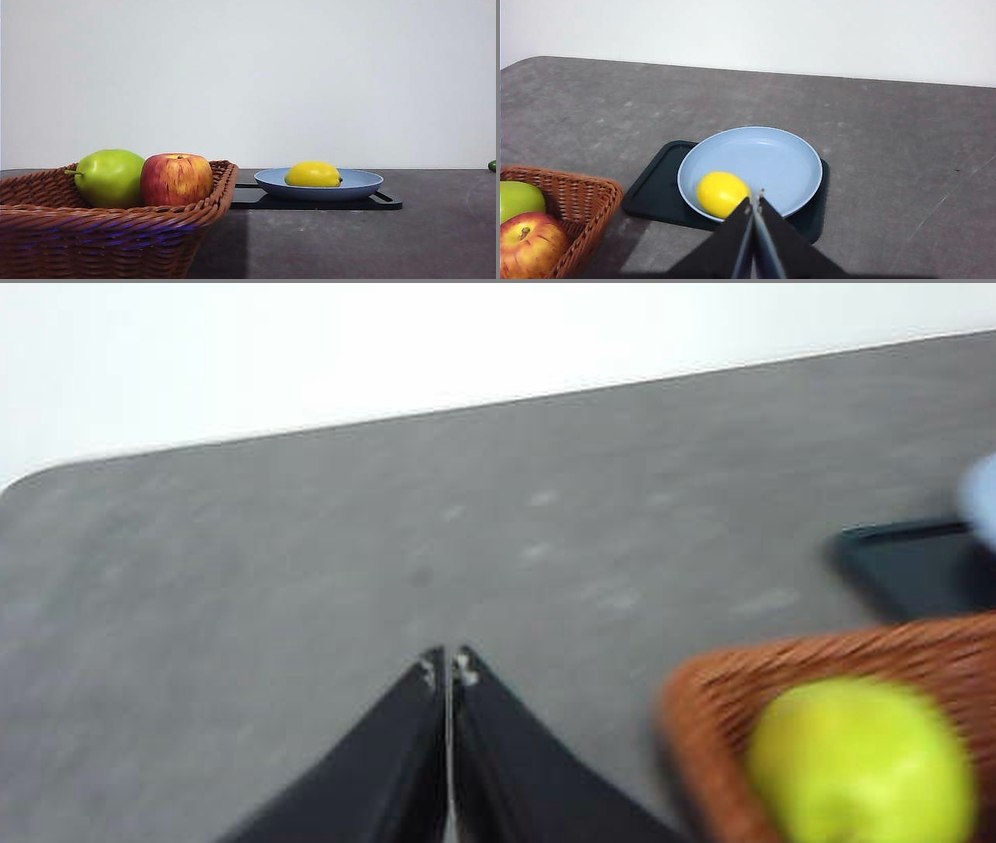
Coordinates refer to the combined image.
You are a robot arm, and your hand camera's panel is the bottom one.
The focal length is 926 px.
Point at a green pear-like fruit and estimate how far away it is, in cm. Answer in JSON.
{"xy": [860, 769], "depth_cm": 30.0}
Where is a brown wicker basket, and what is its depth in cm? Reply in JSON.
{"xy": [883, 666], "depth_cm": 38.0}
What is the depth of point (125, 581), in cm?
62.1
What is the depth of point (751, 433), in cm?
70.4
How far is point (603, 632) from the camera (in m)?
0.51
